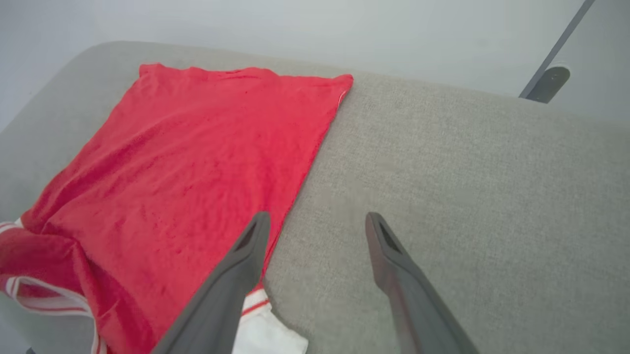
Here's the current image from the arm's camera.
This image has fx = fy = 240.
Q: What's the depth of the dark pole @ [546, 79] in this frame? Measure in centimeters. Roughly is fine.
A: 41 cm.
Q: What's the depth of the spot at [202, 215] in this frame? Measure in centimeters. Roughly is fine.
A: 27 cm.
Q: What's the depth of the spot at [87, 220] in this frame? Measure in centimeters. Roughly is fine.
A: 28 cm.
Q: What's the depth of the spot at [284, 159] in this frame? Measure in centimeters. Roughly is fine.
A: 28 cm.
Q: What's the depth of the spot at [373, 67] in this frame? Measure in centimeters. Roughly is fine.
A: 52 cm.
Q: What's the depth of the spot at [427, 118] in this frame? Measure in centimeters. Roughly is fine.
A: 29 cm.
